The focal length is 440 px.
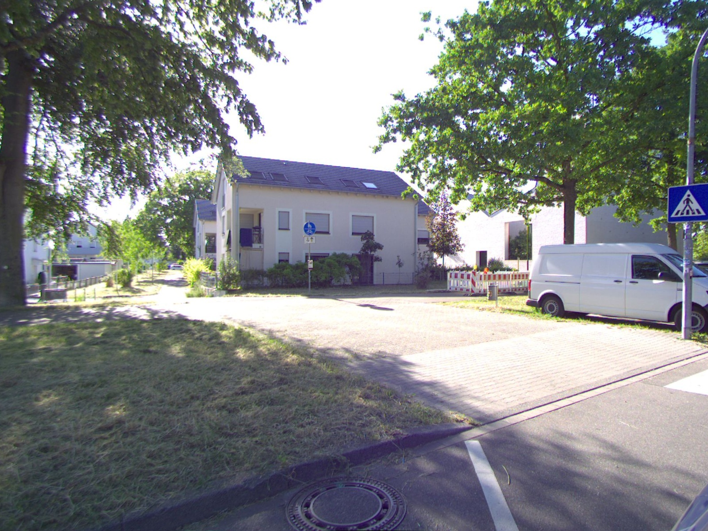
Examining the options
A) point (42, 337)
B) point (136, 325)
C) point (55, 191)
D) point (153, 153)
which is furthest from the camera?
point (55, 191)

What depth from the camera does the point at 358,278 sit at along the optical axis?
30811mm

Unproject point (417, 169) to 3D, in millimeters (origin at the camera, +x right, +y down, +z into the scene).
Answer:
(2657, -3855, 18254)

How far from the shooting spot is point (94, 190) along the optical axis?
63.4 feet

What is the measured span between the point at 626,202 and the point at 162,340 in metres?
23.8

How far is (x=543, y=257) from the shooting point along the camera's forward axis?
12.9m

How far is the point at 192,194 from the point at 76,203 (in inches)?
2081

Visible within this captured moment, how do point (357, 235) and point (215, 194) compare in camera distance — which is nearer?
point (357, 235)

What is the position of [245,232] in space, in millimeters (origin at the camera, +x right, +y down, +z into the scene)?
(-7353, -2153, 30281)

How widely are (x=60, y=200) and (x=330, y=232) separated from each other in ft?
59.0

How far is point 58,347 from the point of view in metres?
6.93

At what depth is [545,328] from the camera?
9893mm

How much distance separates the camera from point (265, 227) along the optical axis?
31000 millimetres

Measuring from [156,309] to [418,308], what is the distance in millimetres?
7867

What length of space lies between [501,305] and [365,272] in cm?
1778

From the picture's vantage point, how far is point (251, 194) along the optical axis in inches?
1204

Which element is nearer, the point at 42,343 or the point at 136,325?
the point at 42,343

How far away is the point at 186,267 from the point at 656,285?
4070 cm

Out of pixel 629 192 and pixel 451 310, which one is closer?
pixel 451 310

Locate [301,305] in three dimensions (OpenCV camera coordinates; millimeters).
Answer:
(-1723, 1295, 14644)

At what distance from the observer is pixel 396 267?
3511cm

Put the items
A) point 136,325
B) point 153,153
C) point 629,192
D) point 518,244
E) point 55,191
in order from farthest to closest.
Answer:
point 518,244, point 629,192, point 55,191, point 153,153, point 136,325

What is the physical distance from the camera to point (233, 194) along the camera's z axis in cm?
3016
